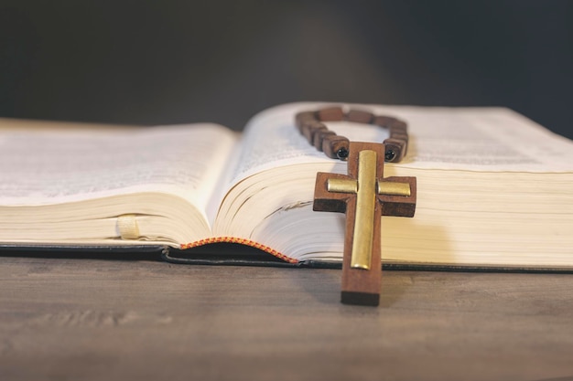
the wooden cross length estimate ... 52 mm
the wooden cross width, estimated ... 32 mm
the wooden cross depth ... 293 mm
